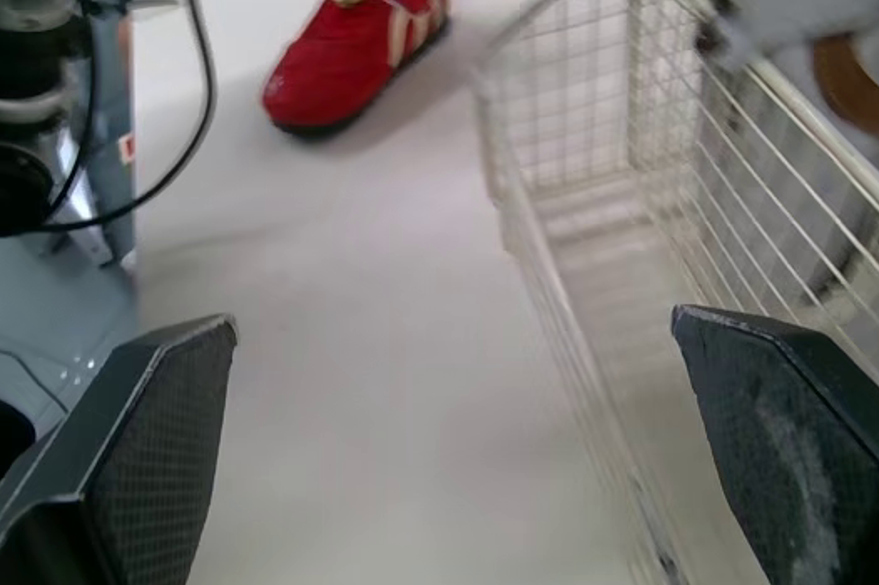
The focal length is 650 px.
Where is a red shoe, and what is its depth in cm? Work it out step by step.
Location: (361, 24)
Edge pixels: (321, 1), (394, 75)
Apparent size = √((394 - 321)² + (75 - 1)²) = 104 px
Physical size ≈ 7.1 cm
Depth = focal length × physical size / apparent size = 650 × 7.1 / 104 = 44.4 cm
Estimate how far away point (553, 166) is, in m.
0.372
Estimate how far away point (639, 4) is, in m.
0.235
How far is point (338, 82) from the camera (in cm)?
40.2
